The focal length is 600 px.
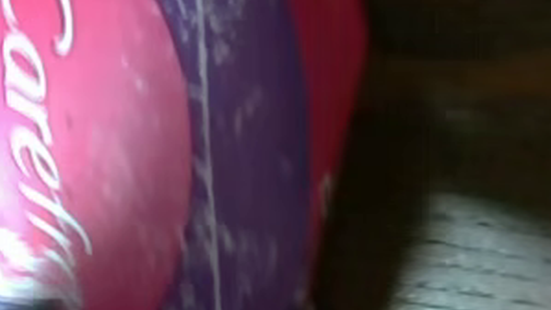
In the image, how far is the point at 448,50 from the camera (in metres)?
0.098

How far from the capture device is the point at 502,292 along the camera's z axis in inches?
4.30

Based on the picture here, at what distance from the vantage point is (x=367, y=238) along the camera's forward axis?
11.5 centimetres

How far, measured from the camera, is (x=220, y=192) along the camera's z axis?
0.061 meters

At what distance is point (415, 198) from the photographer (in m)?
0.109

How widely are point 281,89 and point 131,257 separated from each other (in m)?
0.024

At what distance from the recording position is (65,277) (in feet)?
0.219

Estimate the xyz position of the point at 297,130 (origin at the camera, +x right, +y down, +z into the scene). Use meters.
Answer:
(0.002, -0.003, 0.066)

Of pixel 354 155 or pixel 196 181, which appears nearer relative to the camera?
pixel 196 181

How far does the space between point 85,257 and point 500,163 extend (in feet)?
0.219

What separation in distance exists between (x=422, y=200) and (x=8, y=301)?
6.8 centimetres

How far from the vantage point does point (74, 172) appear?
0.202 ft

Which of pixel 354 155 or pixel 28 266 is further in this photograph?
pixel 354 155

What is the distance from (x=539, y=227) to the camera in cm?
10.3

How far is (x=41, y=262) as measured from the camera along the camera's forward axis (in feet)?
0.221

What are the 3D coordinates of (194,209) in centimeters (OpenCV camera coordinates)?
(-0.8, 0.5, 6.1)

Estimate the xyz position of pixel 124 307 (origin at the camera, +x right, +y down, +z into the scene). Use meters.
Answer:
(-0.017, 0.017, 0.066)

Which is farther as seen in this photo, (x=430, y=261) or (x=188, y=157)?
(x=430, y=261)

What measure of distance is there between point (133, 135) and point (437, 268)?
7.0 centimetres

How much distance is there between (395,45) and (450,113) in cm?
1.4

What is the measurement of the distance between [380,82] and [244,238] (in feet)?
0.161
